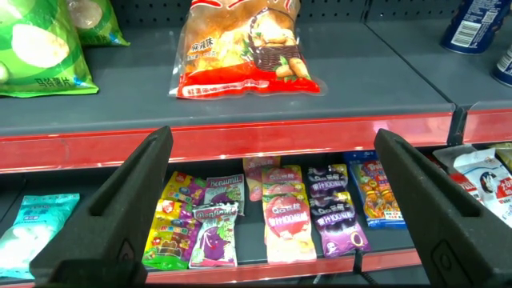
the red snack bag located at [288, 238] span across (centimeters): 10.9
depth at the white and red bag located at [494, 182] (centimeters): 70.2
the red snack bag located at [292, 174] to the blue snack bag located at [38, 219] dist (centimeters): 69.5
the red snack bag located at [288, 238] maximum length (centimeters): 15.7
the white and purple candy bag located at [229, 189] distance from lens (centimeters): 72.4
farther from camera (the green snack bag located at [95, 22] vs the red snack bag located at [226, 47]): green snack bag
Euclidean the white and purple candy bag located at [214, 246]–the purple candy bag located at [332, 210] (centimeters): 30.4
